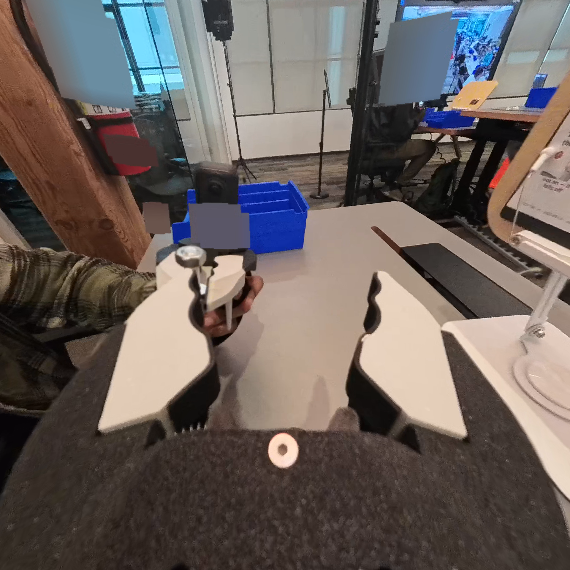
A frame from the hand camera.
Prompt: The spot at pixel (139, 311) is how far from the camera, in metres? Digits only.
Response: 0.091

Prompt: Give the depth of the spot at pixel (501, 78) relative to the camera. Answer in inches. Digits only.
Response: 176.3

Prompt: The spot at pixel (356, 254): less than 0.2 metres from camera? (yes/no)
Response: no

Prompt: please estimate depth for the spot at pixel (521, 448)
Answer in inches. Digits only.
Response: 2.1

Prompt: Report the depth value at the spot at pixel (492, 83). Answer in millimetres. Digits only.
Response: 1971

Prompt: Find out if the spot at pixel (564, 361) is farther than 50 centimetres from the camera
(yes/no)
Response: no

